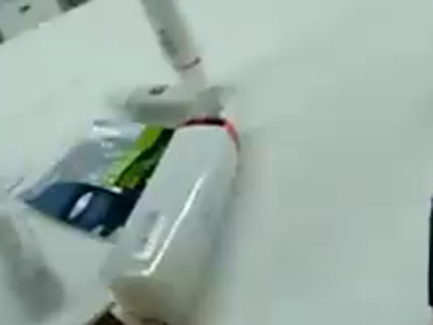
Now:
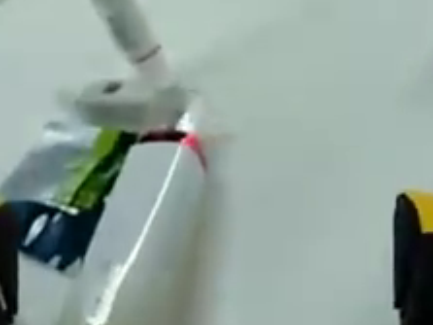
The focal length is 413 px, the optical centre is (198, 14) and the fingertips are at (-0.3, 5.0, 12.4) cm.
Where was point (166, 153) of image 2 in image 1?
[210, 135]
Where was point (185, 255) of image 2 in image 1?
[219, 223]
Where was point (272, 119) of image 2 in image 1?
[300, 119]
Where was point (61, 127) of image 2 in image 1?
[107, 124]
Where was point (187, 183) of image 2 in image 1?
[225, 165]
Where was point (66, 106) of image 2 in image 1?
[114, 106]
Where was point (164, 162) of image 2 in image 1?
[206, 140]
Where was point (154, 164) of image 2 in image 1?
[198, 142]
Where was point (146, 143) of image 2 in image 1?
[191, 126]
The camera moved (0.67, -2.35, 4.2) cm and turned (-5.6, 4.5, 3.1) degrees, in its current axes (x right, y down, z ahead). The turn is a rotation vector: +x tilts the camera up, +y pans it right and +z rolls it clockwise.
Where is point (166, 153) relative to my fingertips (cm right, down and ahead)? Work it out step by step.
Same point in image 1: (210, 135)
Lens distortion: small
With the camera's turn undone = (210, 135) rotated by (5.6, -4.5, -3.1) degrees = (183, 92)
Shift in y = 92 − 153 = -61 px
Pixels from centre = 92 − 14 = 78 px
Depth = (focal length × move down − pixels from centre × move ahead) ÷ shift = (413 × (-2.35) − 78 × 4.2) ÷ (-61) = (-970.55 − 327.6) ÷ (-61) = -1298.15 ÷ (-61) = 21.3 cm
Right of the camera ≈ -1.7 cm
Down from the camera ≈ 7.5 cm
From the fingertips = (right, down, depth) − fingertips = (-1.7, 7.5, 21.3) − (-0.3, 5.0, 12.4) = (-1.4, 2.5, 8.9) cm
Between the fingers? no
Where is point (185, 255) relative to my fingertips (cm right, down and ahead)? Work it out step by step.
Same point in image 1: (219, 223)
Lens distortion: too large to triangulate
Depth ≈ 17.5 cm
Right of the camera ≈ -0.6 cm
Down from the camera ≈ 11.6 cm
From the fingertips = (right, down, depth) − fingertips = (-0.6, 11.6, 17.5) − (-0.3, 5.0, 12.4) = (-0.3, 6.6, 5.1) cm
Between the fingers? no
